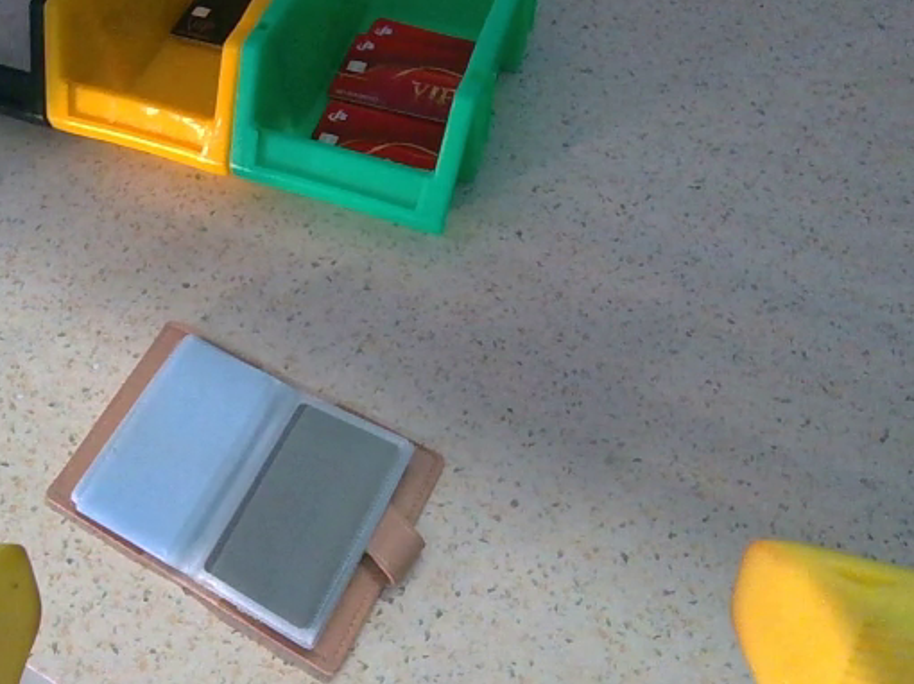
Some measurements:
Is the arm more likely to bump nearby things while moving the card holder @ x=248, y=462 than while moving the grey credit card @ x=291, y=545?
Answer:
Yes.
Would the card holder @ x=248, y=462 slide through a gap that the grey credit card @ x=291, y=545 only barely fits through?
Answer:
No.
